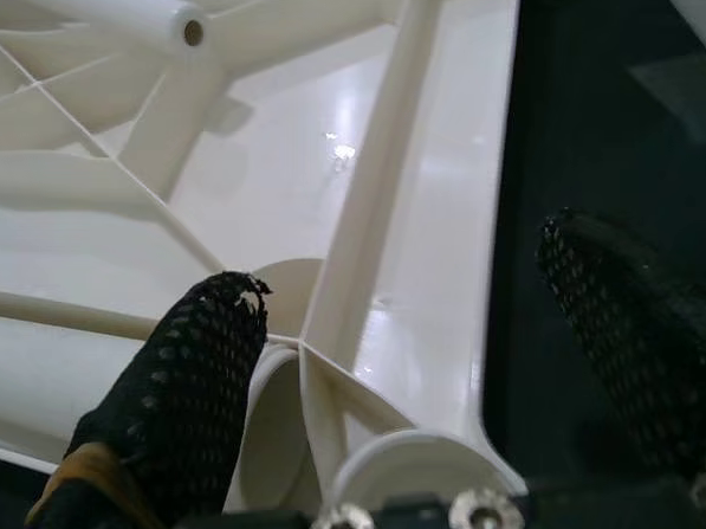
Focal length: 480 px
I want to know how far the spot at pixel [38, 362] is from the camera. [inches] 5.3 inches
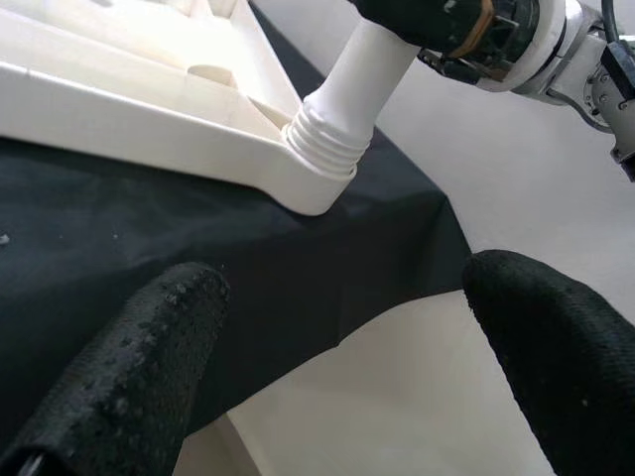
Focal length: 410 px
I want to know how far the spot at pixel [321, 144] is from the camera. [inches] 11.2 inches
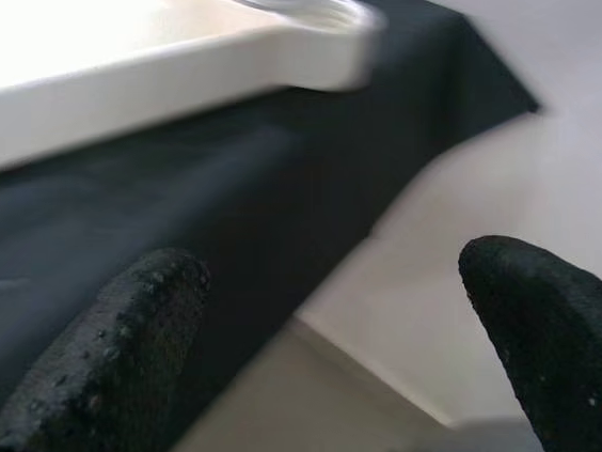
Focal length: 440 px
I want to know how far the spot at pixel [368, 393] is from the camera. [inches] 34.5 inches
